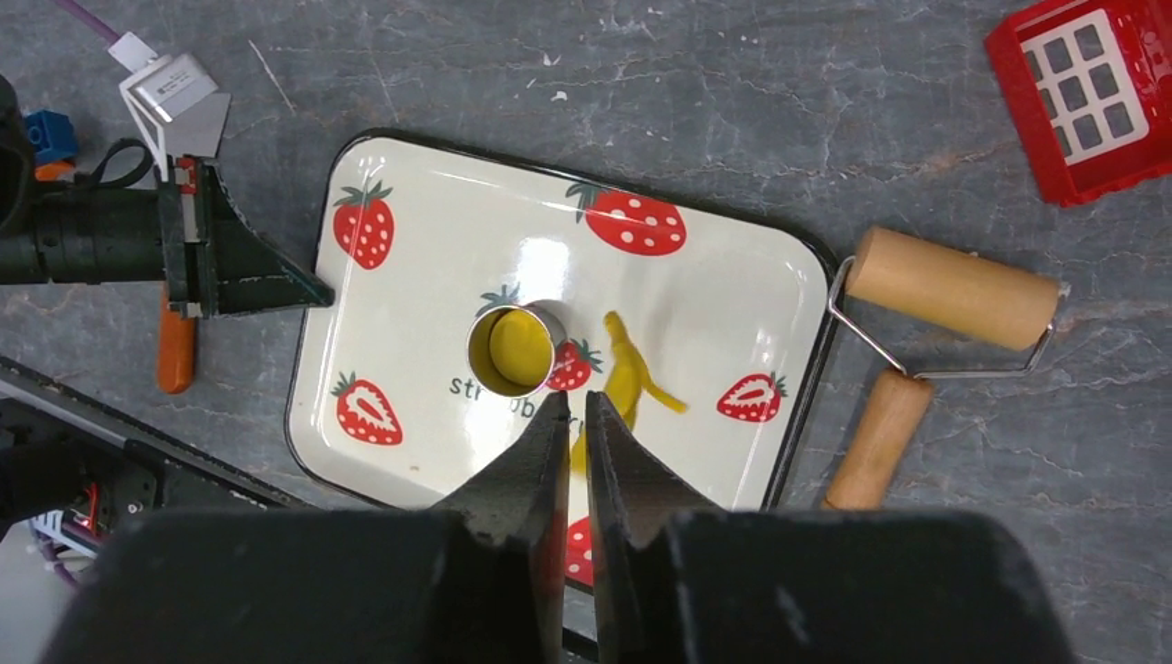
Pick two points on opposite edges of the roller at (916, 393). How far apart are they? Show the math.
Actual span ≈ 13.2 cm
Opposite edges: (889, 483), (959, 253)
Span in pixels = √((959 − 889)² + (483 − 253)²) = 240 px
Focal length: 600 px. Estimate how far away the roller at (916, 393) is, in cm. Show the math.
Distance = focal length × actual span ÷ span in pixels = 600 × 13.2 ÷ 240 = 33.0 cm
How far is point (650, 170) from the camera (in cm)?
37.9
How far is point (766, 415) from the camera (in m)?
0.371
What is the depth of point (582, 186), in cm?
38.5
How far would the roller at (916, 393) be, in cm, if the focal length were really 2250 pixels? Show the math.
Distance = focal length × actual span ÷ span in pixels = 2250 × 13.2 ÷ 240 = 123.8 cm
